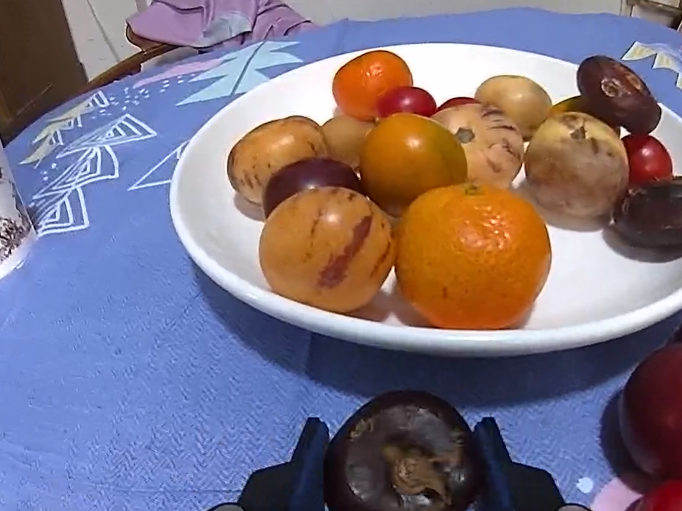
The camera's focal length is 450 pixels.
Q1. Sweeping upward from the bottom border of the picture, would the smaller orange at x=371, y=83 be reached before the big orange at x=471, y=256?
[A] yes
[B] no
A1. [B] no

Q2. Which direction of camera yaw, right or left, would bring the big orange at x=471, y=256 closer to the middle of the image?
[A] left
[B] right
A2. [B] right

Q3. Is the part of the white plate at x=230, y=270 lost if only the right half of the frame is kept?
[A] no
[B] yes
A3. [B] yes

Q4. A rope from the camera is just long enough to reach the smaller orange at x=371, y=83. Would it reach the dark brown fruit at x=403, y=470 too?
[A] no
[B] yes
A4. [B] yes

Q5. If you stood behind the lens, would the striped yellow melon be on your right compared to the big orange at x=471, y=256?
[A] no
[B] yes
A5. [A] no

